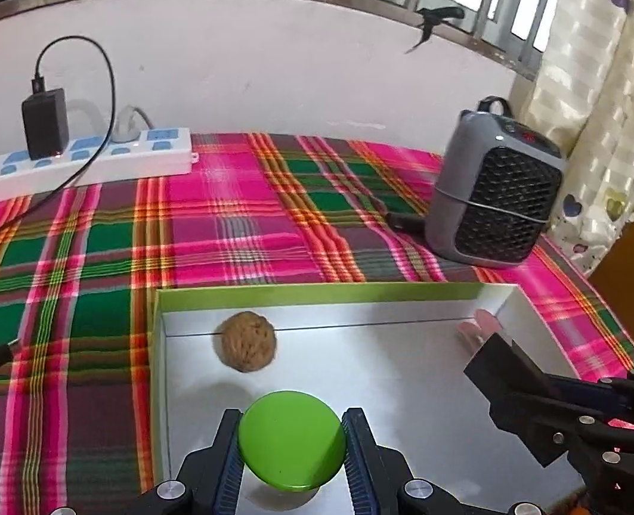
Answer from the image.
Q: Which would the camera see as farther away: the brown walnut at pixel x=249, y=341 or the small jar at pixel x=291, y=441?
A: brown walnut
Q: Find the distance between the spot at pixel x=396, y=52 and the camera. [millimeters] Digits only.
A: 497
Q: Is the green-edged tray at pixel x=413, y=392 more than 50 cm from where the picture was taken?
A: No.
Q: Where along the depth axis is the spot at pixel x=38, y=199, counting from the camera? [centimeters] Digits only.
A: 27.0
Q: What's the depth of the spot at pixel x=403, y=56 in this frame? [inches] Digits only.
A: 19.8
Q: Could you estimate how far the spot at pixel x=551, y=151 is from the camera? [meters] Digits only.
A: 0.250
